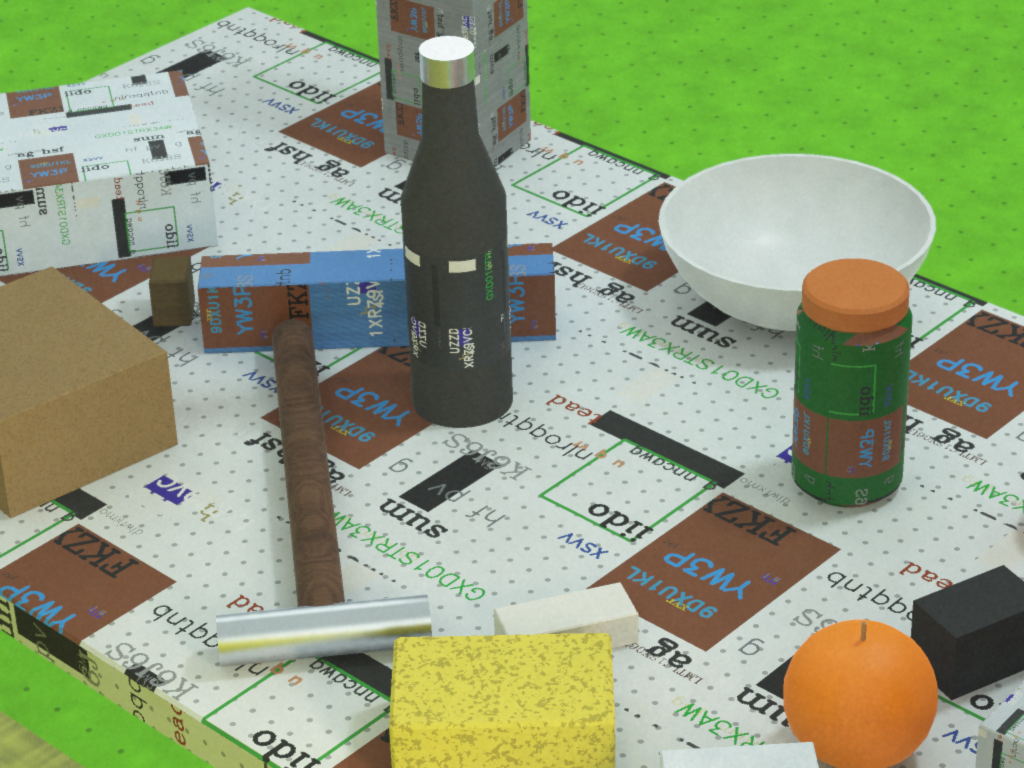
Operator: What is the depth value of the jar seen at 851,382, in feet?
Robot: 4.8 ft
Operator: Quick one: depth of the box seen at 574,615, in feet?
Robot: 4.6 ft
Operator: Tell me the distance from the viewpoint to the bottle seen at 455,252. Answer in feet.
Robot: 5.0 ft
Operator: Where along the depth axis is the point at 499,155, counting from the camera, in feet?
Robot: 6.1 ft
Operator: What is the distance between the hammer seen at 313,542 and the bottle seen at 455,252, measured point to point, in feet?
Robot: 0.6 ft
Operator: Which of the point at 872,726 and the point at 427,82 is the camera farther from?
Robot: The point at 427,82
